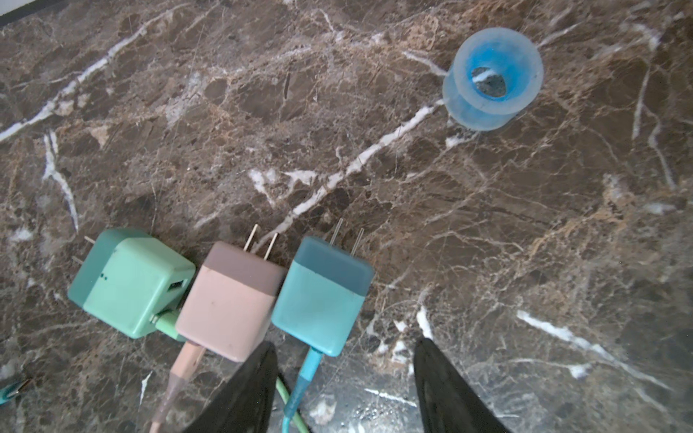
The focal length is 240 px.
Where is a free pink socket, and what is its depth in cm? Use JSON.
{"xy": [229, 302], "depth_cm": 12.2}
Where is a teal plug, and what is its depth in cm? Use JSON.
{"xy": [133, 278], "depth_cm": 12.9}
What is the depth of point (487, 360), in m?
0.138
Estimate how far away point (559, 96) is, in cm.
15.1
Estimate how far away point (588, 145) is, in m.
0.147
